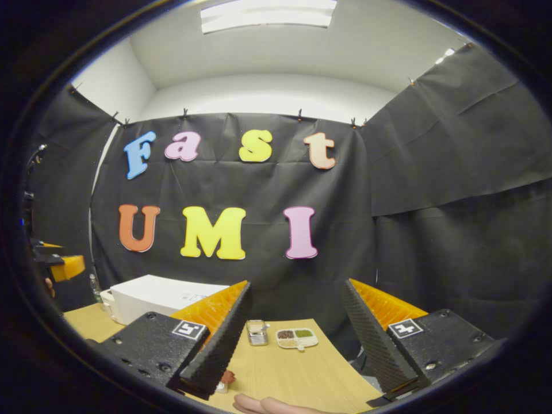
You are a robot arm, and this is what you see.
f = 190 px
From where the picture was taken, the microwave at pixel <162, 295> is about 48.3 centimetres away.
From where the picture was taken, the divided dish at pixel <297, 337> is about 55.4 centimetres away.
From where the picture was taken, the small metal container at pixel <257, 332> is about 54.2 centimetres away.
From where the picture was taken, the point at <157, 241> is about 86.8 centimetres away.
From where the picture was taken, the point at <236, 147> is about 101.6 centimetres away.
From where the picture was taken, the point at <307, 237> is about 90.3 centimetres away.
